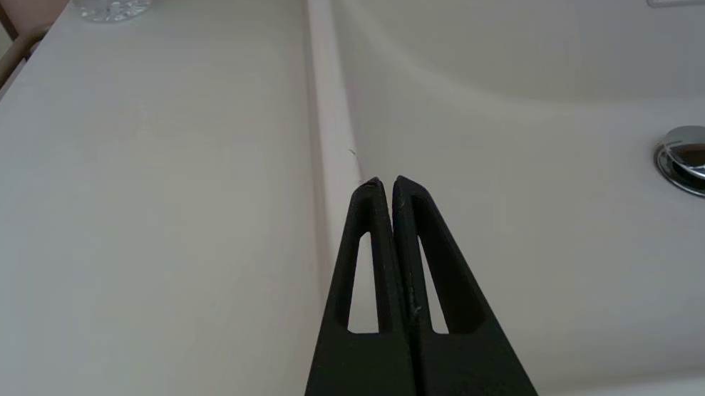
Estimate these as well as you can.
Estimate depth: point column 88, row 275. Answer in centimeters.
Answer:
roughly 23.1 centimeters
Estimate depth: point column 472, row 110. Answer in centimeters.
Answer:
roughly 40.1 centimeters
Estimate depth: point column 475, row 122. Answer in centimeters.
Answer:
roughly 39.4 centimeters
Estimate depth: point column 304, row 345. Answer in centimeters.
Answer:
roughly 20.3 centimeters
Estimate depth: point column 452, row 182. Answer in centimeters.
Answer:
roughly 34.7 centimeters
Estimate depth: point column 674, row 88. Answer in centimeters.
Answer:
roughly 41.6 centimeters
